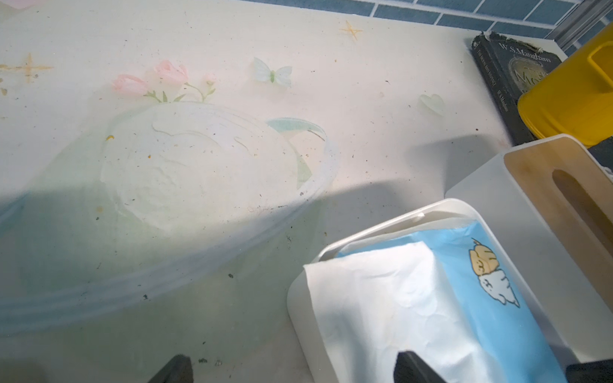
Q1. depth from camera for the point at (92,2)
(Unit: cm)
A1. 24

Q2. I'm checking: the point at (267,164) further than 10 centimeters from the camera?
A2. Yes.

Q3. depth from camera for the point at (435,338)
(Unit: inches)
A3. 5

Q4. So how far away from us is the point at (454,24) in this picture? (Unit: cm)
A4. 46

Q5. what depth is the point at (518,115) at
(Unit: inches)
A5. 13

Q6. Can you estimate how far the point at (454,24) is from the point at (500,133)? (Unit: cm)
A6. 23

